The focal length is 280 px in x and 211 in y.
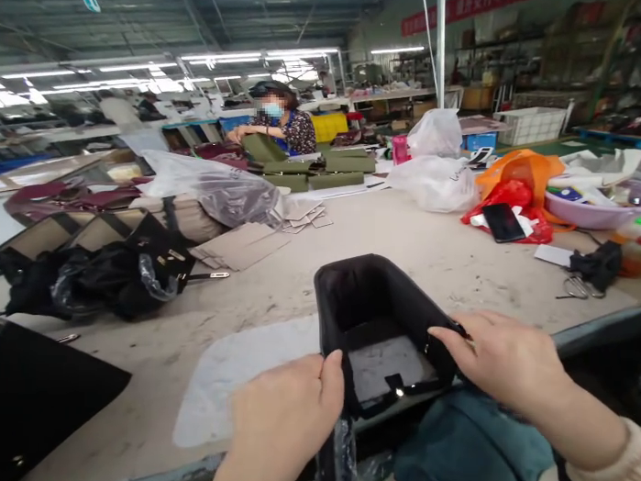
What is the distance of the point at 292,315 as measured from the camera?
632mm

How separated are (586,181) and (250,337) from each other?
91.8 cm

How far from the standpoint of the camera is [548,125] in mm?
3238

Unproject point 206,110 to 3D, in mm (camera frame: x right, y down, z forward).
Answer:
(-1654, -2603, 4625)

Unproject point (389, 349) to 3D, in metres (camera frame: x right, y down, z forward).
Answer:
(0.126, 0.257, 0.502)

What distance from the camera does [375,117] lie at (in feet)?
18.355

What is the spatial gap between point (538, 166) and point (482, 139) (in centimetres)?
169.7

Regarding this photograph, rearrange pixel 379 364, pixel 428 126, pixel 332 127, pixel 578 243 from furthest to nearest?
pixel 332 127 > pixel 428 126 > pixel 578 243 > pixel 379 364

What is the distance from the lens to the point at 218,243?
0.881 metres

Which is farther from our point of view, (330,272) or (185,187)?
(185,187)

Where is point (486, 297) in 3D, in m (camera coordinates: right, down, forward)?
(0.349, 0.161, 0.546)

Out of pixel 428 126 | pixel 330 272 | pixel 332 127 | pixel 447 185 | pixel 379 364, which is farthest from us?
pixel 332 127

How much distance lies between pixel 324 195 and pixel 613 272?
1009 millimetres

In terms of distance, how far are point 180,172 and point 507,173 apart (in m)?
1.009

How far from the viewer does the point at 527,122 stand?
323.7 cm

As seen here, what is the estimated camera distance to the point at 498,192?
74.5 centimetres

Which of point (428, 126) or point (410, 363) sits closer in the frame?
point (410, 363)

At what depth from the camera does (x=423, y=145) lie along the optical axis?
1283 mm

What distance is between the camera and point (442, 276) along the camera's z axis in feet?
2.071

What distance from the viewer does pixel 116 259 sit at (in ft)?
2.122

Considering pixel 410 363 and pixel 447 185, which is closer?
pixel 410 363

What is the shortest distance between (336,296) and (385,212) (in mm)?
592

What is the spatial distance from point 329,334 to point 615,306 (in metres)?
0.574
